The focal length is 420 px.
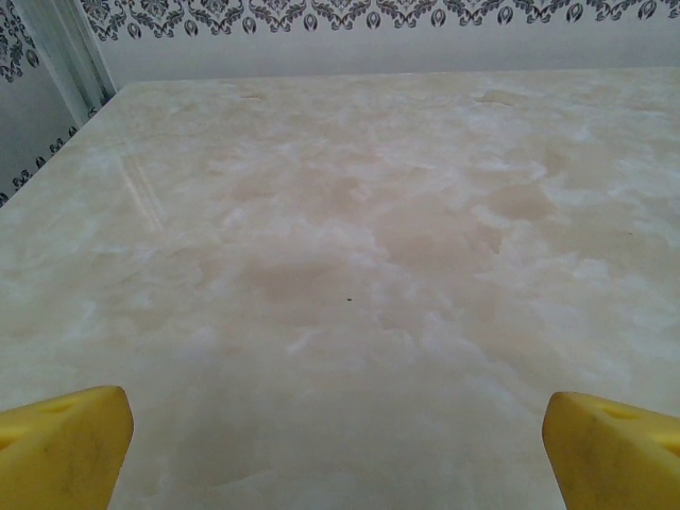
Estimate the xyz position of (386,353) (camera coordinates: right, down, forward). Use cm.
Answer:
(2.4, 4.3, 18.9)

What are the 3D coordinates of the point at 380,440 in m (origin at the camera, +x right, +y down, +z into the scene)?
(0.019, 0.071, 0.162)

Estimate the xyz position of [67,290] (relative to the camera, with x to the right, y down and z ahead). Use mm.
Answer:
(-148, 18, 230)

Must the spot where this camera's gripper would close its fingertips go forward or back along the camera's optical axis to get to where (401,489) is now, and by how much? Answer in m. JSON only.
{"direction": "forward", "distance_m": 0.056}

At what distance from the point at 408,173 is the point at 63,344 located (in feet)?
0.74

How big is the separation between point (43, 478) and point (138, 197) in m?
0.25

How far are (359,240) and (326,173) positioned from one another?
0.07 m

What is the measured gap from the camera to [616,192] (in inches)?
10.15

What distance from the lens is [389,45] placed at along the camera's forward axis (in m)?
0.40

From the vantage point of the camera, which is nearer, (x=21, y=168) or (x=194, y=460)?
(x=194, y=460)

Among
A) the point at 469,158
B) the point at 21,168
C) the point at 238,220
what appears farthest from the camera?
the point at 21,168

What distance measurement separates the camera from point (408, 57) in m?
0.41

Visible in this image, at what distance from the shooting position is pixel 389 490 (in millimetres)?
150

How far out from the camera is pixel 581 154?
288 mm

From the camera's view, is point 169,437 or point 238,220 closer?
point 169,437

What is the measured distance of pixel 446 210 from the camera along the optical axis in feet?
0.84

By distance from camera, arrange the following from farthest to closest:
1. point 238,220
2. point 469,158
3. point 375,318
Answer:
point 469,158 > point 238,220 > point 375,318

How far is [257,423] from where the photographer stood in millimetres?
170

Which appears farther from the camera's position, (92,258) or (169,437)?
(92,258)

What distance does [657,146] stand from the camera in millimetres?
289

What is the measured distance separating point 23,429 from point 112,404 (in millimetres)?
18

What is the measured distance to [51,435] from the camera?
2.76 inches

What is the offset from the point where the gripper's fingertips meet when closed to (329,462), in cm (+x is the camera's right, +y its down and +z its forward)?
(-0.2, 4.3, 6.4)

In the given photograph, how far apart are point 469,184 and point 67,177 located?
0.956 feet

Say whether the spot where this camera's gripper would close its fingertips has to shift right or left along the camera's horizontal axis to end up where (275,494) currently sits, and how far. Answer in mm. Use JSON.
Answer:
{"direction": "left", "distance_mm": 22}

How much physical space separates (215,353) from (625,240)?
0.23m

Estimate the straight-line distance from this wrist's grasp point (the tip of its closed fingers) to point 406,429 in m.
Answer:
0.08
